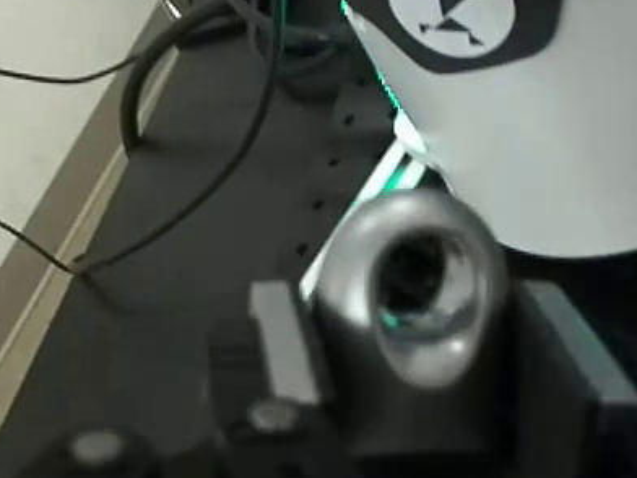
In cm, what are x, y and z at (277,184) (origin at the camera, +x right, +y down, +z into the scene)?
(-2.1, -2.7, 59.7)

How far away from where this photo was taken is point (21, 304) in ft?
6.368

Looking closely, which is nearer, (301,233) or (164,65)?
(301,233)

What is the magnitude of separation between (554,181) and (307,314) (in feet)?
0.844

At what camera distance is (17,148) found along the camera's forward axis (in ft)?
6.302

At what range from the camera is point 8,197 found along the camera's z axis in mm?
1914

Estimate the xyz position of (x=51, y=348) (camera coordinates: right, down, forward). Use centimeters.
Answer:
(-14.2, 5.9, 62.3)

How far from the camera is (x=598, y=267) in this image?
450mm

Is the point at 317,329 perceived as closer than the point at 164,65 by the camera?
Yes

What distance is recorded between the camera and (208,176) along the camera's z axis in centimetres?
63.4

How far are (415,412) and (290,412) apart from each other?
3.6 centimetres

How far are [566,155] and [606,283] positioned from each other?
71 mm

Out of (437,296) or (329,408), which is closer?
(329,408)

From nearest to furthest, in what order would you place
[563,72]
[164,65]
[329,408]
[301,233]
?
[329,408]
[563,72]
[301,233]
[164,65]

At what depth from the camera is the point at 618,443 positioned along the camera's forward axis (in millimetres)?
138

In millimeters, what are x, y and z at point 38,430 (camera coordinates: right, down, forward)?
(-141, 96, 588)

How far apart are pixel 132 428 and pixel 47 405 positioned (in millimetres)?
69

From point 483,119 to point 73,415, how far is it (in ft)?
0.932

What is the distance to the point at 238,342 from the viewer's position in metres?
0.153

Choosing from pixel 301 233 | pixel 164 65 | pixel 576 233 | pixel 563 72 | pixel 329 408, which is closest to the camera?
pixel 329 408

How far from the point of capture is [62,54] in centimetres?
198.6

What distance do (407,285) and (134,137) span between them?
21.47 inches

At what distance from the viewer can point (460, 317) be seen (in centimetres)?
16.6
